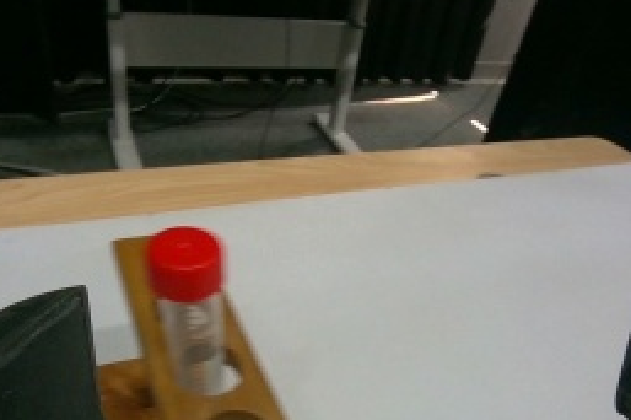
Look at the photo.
Would the red cap at 185,256 be narrow enough to fit between fingers spread 0.77 centimeters apart? (yes/no) Answer: no
Which way sideways should the red cap at 185,256 move so that it sits halfway across the photo horizontally? Answer: right
